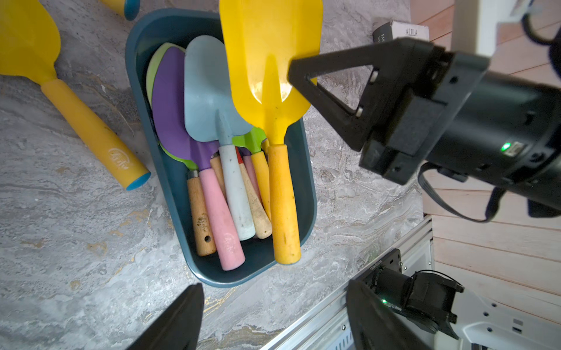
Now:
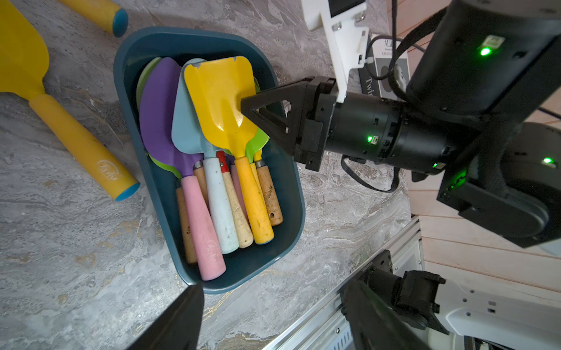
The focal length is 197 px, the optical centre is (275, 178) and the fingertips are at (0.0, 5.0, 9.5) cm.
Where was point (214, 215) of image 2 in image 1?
[230, 205]
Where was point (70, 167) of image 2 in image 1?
[81, 154]
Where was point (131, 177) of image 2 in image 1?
[141, 166]
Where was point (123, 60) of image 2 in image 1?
[135, 44]
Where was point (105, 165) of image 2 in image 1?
[116, 154]
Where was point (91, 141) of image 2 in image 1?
[102, 128]
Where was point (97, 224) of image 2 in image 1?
[108, 213]
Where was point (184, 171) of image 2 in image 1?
[200, 160]
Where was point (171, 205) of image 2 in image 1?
[181, 196]
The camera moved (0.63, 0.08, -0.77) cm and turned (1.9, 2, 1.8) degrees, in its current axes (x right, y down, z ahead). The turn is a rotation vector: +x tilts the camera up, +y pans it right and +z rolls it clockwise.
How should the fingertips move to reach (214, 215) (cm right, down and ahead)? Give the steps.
Match in image 1: (230, 205)
Lens distortion: small
Without the rotation = (230, 205) rotated by (-1.9, -2, -1.8) degrees = (223, 213)
Shift in x = 223 - 214 = 9 px, too small to triangulate
Depth by eye ≈ 21.2 cm
Right of the camera ≈ -6.6 cm
Down from the camera ≈ 3.7 cm
Offset = (right, down, depth) - fingertips = (-6.6, 3.7, 21.2) - (0.0, 5.0, 9.5) = (-6.6, -1.3, 11.7) cm
Between the fingers? no
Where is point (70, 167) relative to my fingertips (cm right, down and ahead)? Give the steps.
Match in image 1: (81, 154)
Lens distortion: small
Without the rotation = (81, 154) rotated by (-1.9, -2, -1.8) degrees = (67, 166)
Shift in x = 67 - 70 = -3 px, too small to triangulate
Depth by eye ≈ 18.5 cm
Right of the camera ≈ -19.4 cm
Down from the camera ≈ -1.0 cm
Offset = (right, down, depth) - fingertips = (-19.4, -1.0, 18.5) - (0.0, 5.0, 9.5) = (-19.4, -6.0, 9.0) cm
Between the fingers? no
